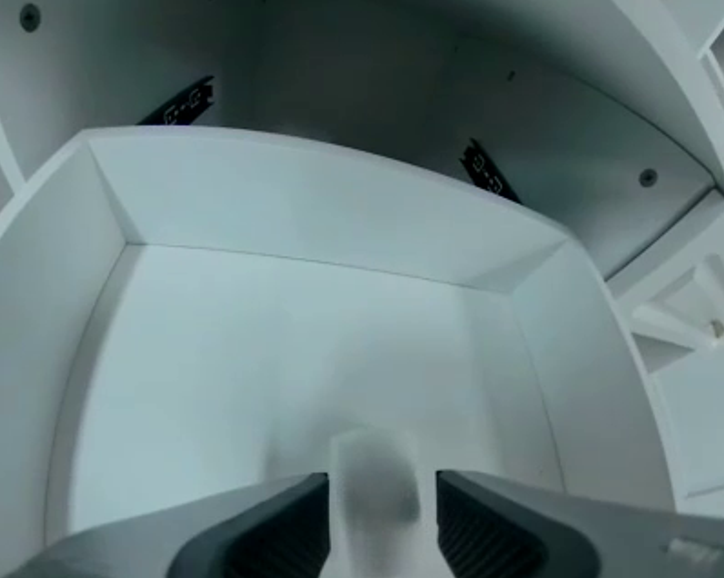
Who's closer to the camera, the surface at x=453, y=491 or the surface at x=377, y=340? That's the surface at x=453, y=491.
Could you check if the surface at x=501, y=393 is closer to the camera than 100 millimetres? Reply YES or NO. NO
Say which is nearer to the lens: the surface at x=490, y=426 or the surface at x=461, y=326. That would be the surface at x=490, y=426.
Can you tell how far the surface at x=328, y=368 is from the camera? It's about 143 millimetres away.
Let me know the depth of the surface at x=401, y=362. That's 157 millimetres.
